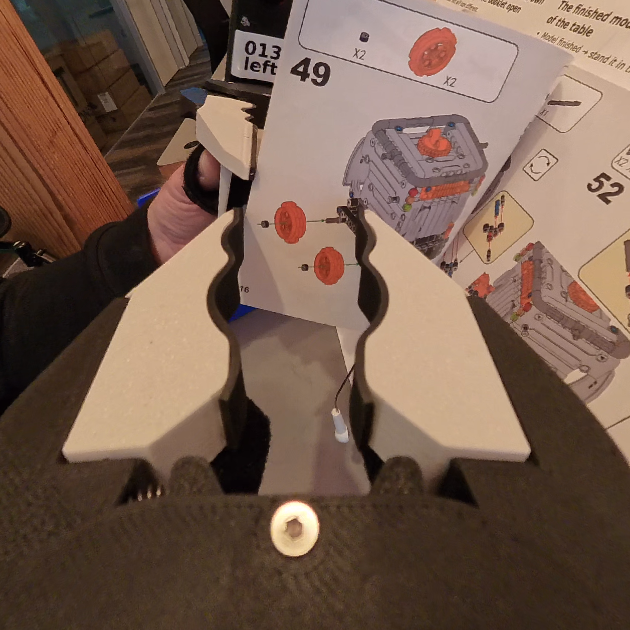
From the surface at x=19, y=302 to the surface at x=383, y=5 it is 38.8 cm.
From the surface at x=589, y=253 to the surface at x=156, y=301 it is 13.9 cm.
From the surface at x=284, y=179 to the surface at x=125, y=307 it is 8.1 cm.
The surface at x=125, y=307 appears at a camera distance of 8.7 cm.
In camera coordinates, the surface at x=589, y=253 has a depth of 13.9 cm.
In camera coordinates, the surface at x=19, y=302 has a depth of 35.7 cm.
Between the surface at x=383, y=5 and the surface at x=284, y=179, the one lying at greater depth is the surface at x=284, y=179.
